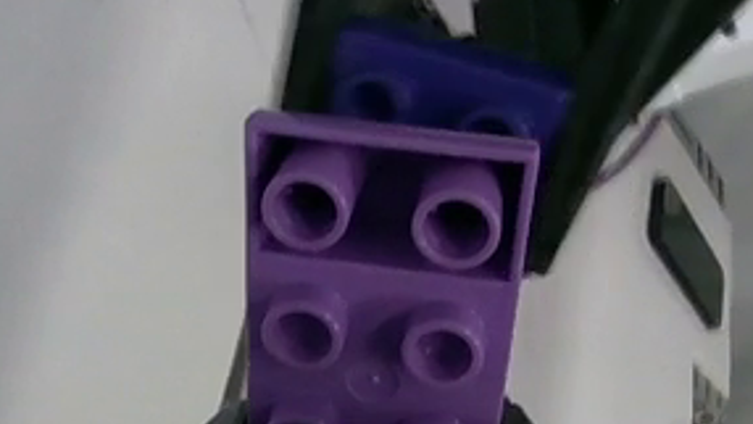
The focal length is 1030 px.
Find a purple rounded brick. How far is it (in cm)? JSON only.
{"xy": [456, 219], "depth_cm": 11.2}
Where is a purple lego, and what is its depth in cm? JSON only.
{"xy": [404, 75], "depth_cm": 13.2}
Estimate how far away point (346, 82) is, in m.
0.132
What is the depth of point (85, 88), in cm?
39.6
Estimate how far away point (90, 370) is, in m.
0.374
